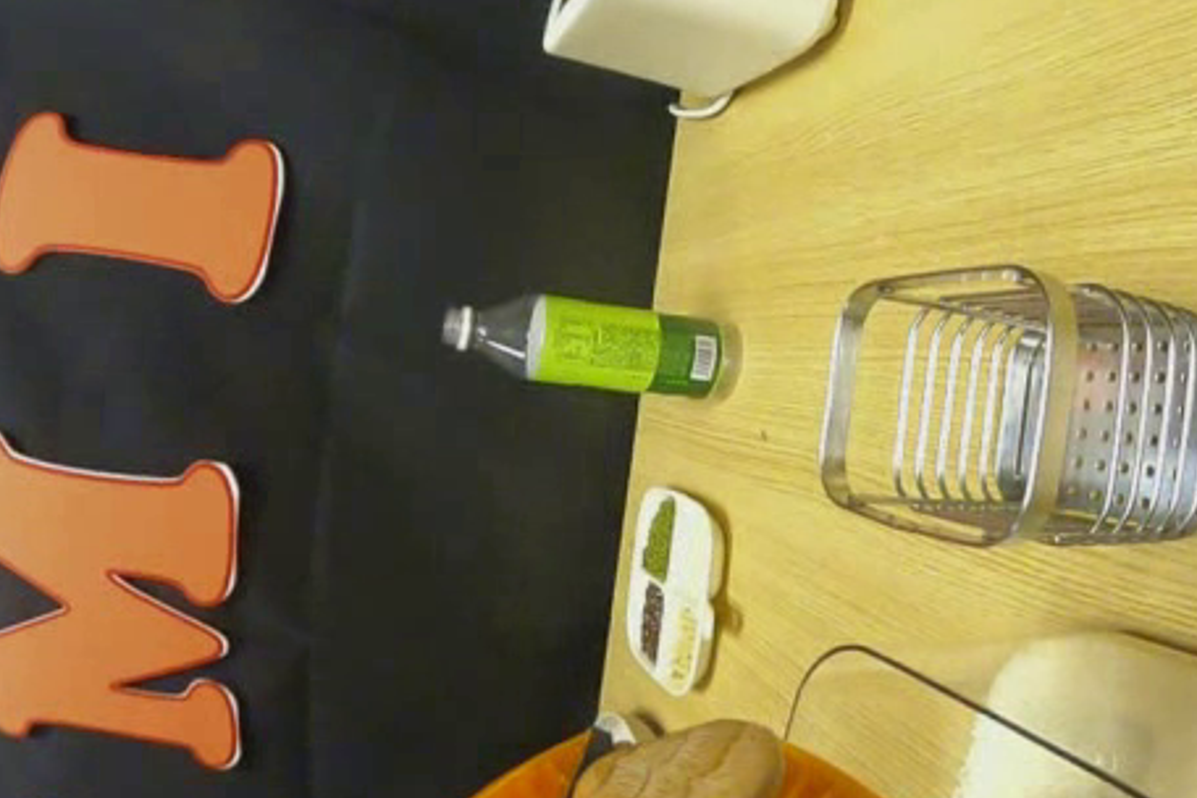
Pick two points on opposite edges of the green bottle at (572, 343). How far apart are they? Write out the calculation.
Real size ≈ 19.0 cm
Endpoints: (441, 325), (716, 364)
Size in pixels = √((716 - 441)² + (364 - 325)²) = 278 px
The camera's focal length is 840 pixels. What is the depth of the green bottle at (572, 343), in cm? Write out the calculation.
Depth = focal length × real size / size in pixels = 840 × 19.0 / 278 = 57.4 cm
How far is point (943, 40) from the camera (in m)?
0.376
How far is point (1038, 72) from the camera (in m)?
0.310
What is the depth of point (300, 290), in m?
0.742
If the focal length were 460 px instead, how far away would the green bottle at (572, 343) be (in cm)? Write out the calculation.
Depth = focal length × real size / size in pixels = 460 × 19.0 / 278 = 31.4 cm
